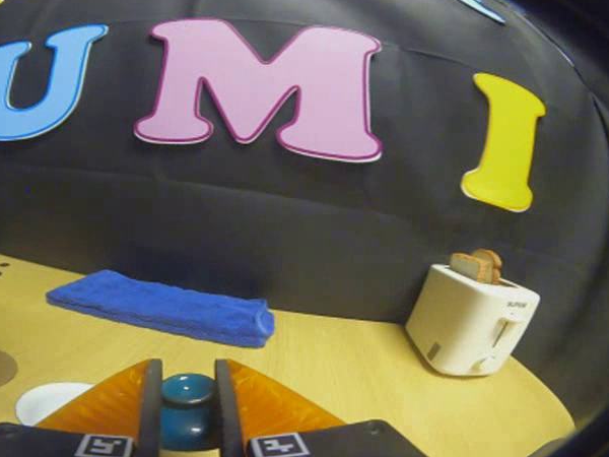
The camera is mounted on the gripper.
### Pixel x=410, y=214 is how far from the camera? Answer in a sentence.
It's about 49.3 centimetres away.

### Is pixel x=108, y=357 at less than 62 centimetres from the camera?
yep

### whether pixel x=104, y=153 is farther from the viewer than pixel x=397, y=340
nope

